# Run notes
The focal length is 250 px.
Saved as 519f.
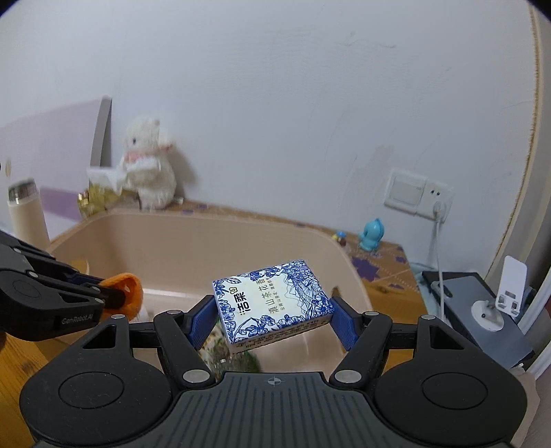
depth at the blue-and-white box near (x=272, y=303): 128 millimetres
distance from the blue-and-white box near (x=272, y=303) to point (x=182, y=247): 210 millimetres
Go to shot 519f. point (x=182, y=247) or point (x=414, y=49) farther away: Point (x=414, y=49)
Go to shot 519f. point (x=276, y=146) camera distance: 549 millimetres
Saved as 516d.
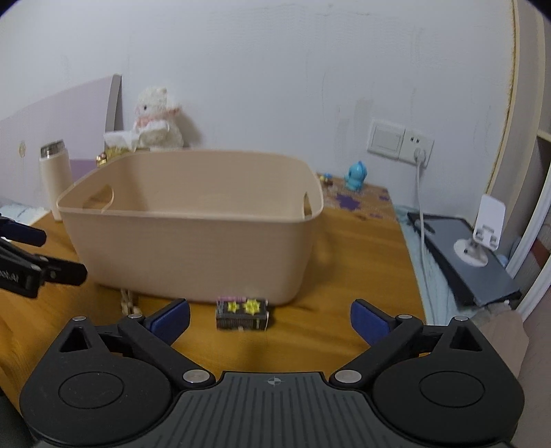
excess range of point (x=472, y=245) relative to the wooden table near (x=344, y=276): 140 millimetres
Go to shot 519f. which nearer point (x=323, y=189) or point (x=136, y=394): Point (x=136, y=394)
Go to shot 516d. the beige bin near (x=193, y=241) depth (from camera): 211 millimetres
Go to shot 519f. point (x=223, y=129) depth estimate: 554 millimetres
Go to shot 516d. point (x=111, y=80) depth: 578 millimetres
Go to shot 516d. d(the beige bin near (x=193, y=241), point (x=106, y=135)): 558 millimetres
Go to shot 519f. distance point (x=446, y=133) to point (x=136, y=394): 644 millimetres
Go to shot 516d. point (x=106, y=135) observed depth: 527 millimetres
